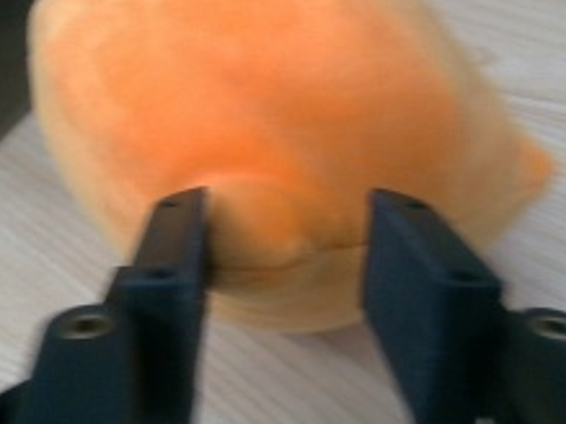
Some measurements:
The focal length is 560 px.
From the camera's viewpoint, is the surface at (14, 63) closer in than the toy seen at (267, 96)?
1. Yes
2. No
2.

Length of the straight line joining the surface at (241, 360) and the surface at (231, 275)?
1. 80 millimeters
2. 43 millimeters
1.

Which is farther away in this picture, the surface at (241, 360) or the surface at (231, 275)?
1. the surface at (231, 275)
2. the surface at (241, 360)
2.

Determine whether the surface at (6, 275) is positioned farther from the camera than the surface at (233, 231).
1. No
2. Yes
2.

